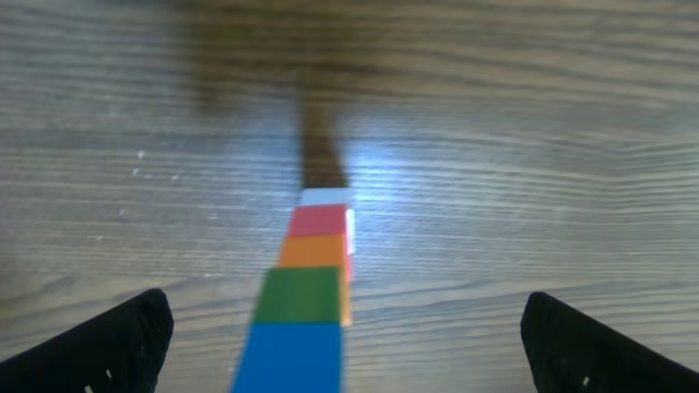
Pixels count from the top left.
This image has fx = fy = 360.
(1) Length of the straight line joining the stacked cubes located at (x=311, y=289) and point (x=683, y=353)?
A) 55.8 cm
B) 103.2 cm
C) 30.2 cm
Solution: C
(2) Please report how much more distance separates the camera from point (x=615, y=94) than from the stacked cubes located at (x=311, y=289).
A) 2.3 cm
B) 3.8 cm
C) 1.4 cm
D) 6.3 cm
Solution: D
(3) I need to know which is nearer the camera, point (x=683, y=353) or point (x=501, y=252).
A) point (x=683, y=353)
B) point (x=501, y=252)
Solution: B
